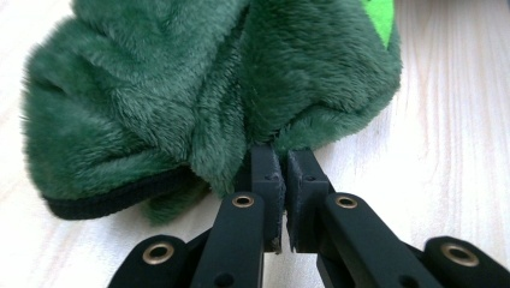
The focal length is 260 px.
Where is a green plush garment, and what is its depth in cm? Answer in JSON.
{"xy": [171, 81], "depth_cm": 10.4}
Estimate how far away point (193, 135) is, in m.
0.088
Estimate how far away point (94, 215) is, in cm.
7.9
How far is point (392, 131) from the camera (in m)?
0.145
